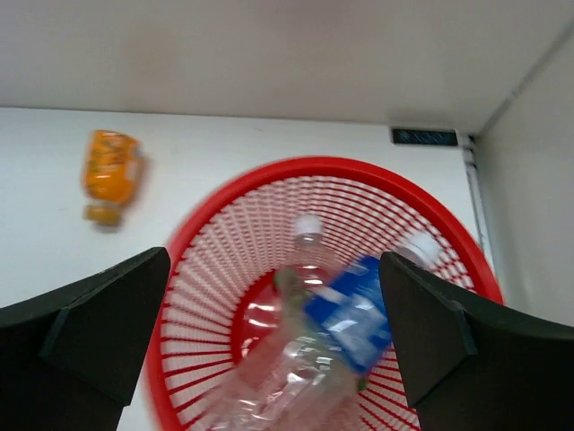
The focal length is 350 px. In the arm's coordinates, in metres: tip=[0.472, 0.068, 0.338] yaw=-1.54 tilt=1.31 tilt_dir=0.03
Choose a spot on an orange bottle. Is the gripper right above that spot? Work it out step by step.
Orange bottle: at (112, 168)
Going straight down, the gripper lands at: (275, 338)
Gap right in the picture ~ -0.215 m
Gap up in the picture ~ 0.200 m
Picture right, in the arm's axes = (cos(yaw), sin(yaw)) = (cos(-1.54), sin(-1.54)) = (0.031, -1.000)
Picture up, in the arm's axes = (-sin(yaw), cos(yaw)) = (1.000, 0.031)
Move = gap right * picture right + gap up * picture up = -0.215 * (0.031, -1.000) + 0.200 * (1.000, 0.031) = (0.193, 0.221) m
Target = tip + move = (0.472, 0.068) + (0.193, 0.221) = (0.665, 0.289) m
Distance to move = sqrt(0.193**2 + 0.221**2) = 0.293 m
Lined up (within 0.02 m)? 0.293 >= 0.02, so no
